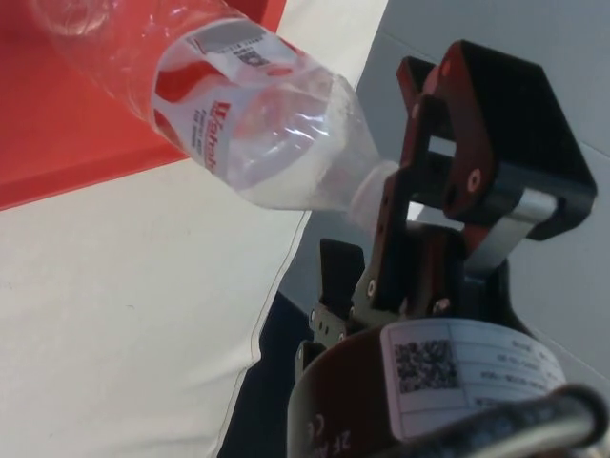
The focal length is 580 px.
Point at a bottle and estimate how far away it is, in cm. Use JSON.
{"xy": [274, 123], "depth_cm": 22.8}
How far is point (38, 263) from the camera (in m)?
0.43
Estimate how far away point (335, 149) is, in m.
0.23
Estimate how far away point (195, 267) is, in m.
0.61
